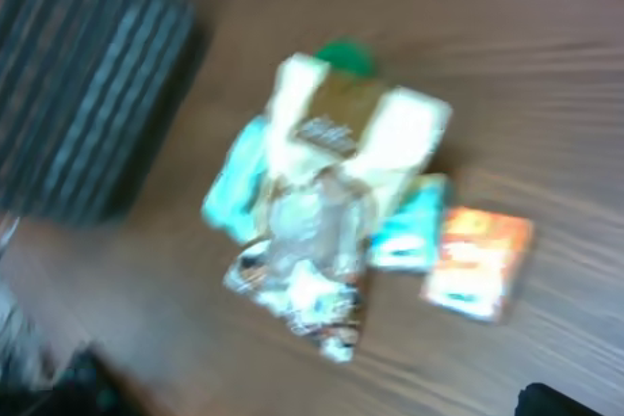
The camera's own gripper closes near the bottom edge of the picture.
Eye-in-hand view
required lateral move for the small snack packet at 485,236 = Right
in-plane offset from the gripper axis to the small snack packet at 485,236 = 12.7 cm right, then 5.7 cm down
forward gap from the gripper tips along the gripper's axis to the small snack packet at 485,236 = 22.0 cm
